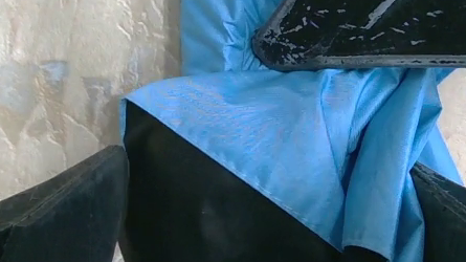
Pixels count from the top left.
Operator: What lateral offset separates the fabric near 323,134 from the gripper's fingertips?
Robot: right: 2.0 centimetres
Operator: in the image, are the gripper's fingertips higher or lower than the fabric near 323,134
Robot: lower
